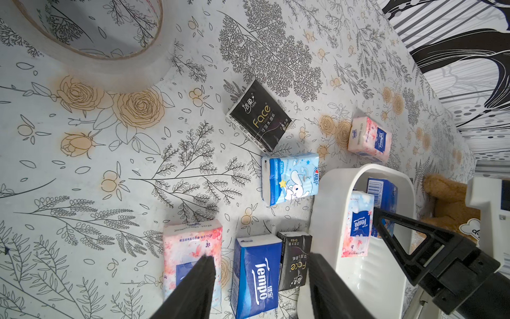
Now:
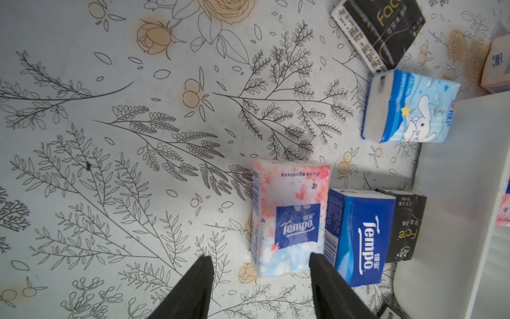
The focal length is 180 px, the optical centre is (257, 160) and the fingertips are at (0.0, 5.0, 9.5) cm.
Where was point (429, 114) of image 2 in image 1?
[300, 181]
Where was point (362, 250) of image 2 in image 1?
[256, 285]
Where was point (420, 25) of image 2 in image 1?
[287, 123]
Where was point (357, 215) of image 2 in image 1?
[249, 260]
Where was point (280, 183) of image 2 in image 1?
[178, 246]
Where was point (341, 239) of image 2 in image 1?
[241, 279]
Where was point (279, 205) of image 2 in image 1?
[178, 264]
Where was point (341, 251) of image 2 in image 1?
[241, 288]
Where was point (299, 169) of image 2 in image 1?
[194, 234]
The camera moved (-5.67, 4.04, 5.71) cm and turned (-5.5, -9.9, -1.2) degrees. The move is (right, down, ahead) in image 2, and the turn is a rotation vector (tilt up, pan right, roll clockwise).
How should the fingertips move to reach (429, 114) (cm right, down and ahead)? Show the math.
In image 1: (300, 181)
Lens distortion: small
With the camera's turn undone = (300, 181) rotated by (5.5, 9.9, 1.2) degrees = (334, 166)
Parallax in x = 334 - 429 = -95 px
Pixels from centre = 334 - 257 = 77 px
Depth = (focal length * move right - pixels from centre * move ahead) / parallax = (180 * (-5.67) - 77 * 5.71) / (-95) = (-1020.6 - 439.67) / (-95) = -1460.27 / (-95) = 15.4 cm
Right of the camera ≈ 14.8 cm
Down from the camera ≈ -3.7 cm
Offset = (right, down, depth) - fingertips = (14.8, -3.7, 15.4) - (0.0, 5.0, 9.5) = (14.8, -8.7, 5.9) cm
If I closed now, would that point be between the fingertips? no
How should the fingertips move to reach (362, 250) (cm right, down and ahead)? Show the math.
In image 1: (256, 285)
Lens distortion: small
With the camera's turn undone = (256, 285) rotated by (5.5, 9.9, 1.2) degrees = (284, 263)
Parallax in x = 284 - 362 = -78 px
Pixels from centre = 284 - 257 = 27 px
Depth = (focal length * move right - pixels from centre * move ahead) / parallax = (180 * (-5.67) - 27 * 5.71) / (-78) = (-1020.6 - 154.17) / (-78) = -1174.77 / (-78) = 15.1 cm
Right of the camera ≈ 8.8 cm
Down from the camera ≈ 7.0 cm
Offset = (right, down, depth) - fingertips = (8.8, 7.0, 15.1) - (0.0, 5.0, 9.5) = (8.8, 2.0, 5.6) cm
If I closed now, would that point be between the fingertips? no
